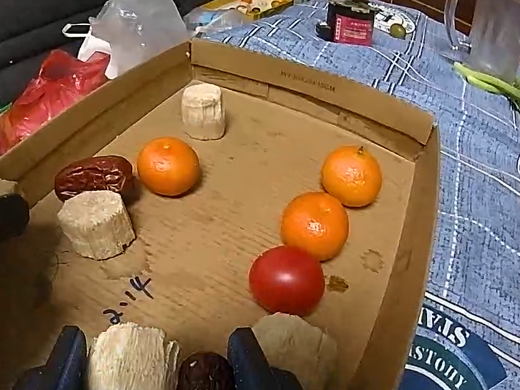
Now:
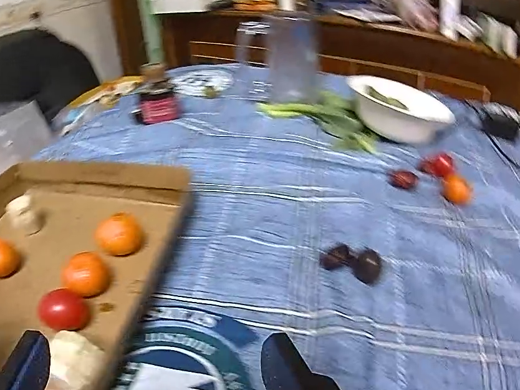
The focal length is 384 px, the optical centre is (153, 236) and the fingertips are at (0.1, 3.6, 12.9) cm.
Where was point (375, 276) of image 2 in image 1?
out of view
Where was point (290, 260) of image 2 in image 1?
out of view
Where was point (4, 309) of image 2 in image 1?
[169, 248]
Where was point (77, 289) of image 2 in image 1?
[311, 250]
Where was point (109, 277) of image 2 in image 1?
[345, 238]
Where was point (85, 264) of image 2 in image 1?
[325, 212]
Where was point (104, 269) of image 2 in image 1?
[343, 226]
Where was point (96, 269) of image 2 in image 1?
[338, 224]
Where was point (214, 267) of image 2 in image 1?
[460, 259]
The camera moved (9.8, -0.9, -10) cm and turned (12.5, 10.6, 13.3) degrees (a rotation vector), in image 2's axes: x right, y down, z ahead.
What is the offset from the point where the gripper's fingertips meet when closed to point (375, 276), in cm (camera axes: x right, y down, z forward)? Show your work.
Match in image 1: out of view, so can't triangulate
Depth by eye: about 25.0 cm
Right of the camera: about 16.5 cm
Down from the camera: about 2.9 cm
From the fingertips = (right, down, depth) - fingertips = (16.5, 2.9, 25.0) - (0.1, 3.6, 12.9) = (16.4, -0.7, 12.1) cm
If I closed now, would that point be between the fingertips? no
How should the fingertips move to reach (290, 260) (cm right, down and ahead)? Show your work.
Match in image 1: out of view, so can't triangulate
Depth by eye: about 29.0 cm
Right of the camera: about 10.8 cm
Down from the camera: about 1.9 cm
From the fingertips = (right, down, depth) - fingertips = (10.8, 1.9, 29.0) - (0.1, 3.6, 12.9) = (10.7, -1.7, 16.1) cm
If I closed now, would that point be between the fingertips? no
